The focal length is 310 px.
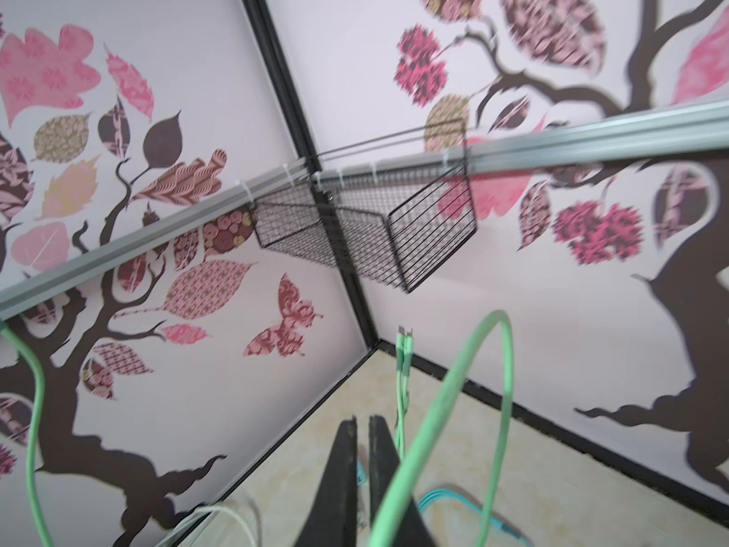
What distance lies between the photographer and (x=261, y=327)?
644 millimetres

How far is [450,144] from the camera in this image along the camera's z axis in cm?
41.9

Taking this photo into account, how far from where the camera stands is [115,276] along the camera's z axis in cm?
47.4

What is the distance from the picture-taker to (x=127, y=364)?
1.657 ft

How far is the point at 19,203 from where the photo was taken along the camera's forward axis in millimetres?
396

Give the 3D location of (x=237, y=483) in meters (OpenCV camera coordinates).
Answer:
(-0.250, 0.384, 0.616)

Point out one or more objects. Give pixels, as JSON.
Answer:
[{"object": "light green cable", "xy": [508, 354]}]

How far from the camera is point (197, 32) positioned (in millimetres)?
488

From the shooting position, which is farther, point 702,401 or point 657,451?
point 657,451

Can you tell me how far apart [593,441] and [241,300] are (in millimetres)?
632

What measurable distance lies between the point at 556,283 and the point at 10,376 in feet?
2.473

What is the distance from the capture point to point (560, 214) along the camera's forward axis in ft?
1.212

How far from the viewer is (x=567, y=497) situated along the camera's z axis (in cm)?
41.9

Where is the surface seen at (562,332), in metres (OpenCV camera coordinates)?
(0.283, 0.078, 0.445)

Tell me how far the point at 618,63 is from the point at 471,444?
1.648ft

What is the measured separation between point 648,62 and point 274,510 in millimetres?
715

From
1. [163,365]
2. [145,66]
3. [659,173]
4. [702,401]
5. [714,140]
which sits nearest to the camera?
[714,140]

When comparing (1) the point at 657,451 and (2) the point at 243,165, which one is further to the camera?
(2) the point at 243,165
